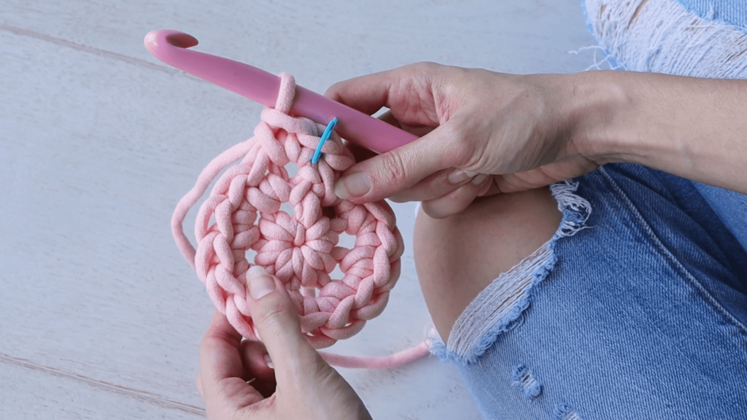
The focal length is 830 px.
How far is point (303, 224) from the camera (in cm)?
38.2
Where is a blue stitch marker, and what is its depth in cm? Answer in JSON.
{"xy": [323, 140], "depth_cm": 37.1}
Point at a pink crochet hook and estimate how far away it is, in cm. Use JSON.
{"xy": [270, 90], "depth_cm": 36.8}
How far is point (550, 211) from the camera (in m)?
0.410
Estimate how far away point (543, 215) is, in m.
0.409
